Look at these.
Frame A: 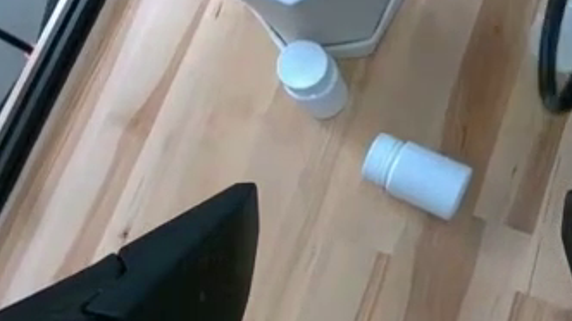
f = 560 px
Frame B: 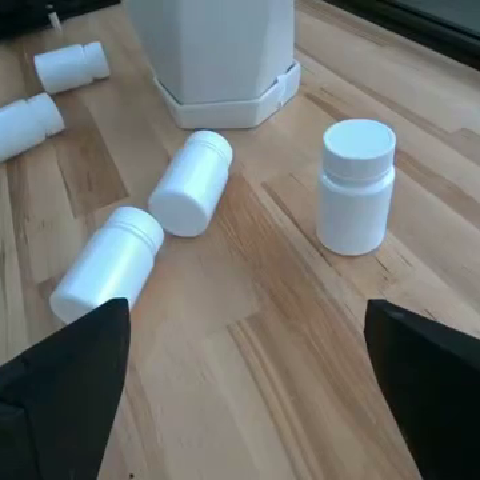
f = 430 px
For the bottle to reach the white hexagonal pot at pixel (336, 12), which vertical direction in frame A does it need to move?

up

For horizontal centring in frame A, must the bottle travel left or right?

left

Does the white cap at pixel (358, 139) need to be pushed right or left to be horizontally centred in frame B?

left

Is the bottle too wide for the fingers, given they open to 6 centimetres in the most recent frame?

no

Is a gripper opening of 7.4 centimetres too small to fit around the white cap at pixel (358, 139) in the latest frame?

no

